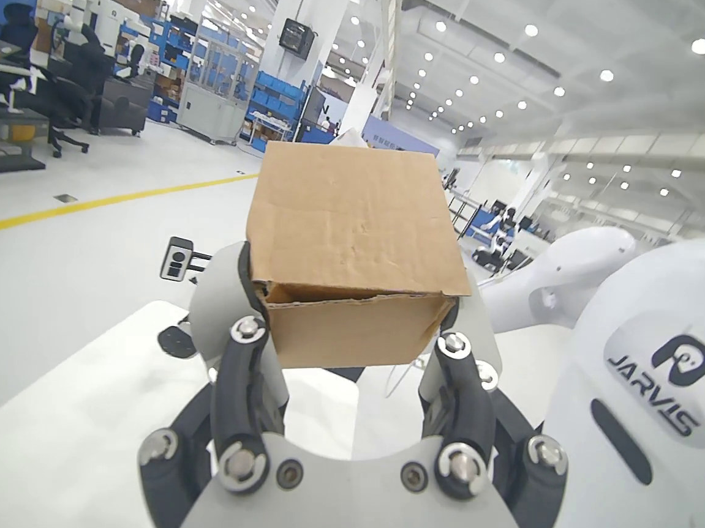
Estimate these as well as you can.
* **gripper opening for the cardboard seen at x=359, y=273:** 7.7 cm.
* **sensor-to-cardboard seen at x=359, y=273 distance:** 10.3 cm.
